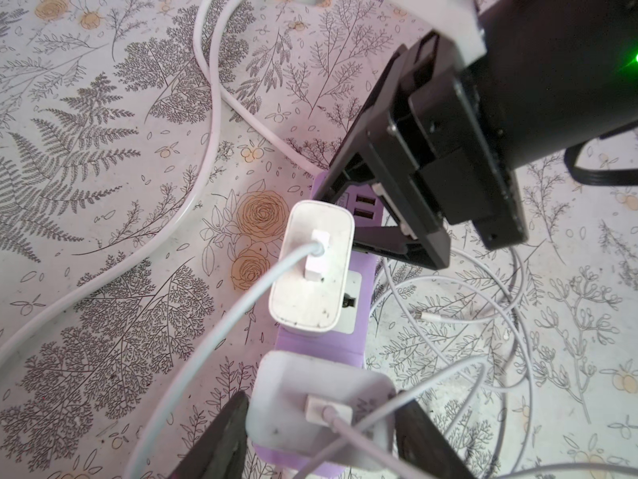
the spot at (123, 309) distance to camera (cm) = 17.4
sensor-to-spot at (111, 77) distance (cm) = 23.6
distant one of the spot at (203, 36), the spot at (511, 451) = spot at (203, 36)
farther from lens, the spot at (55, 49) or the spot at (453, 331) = spot at (55, 49)
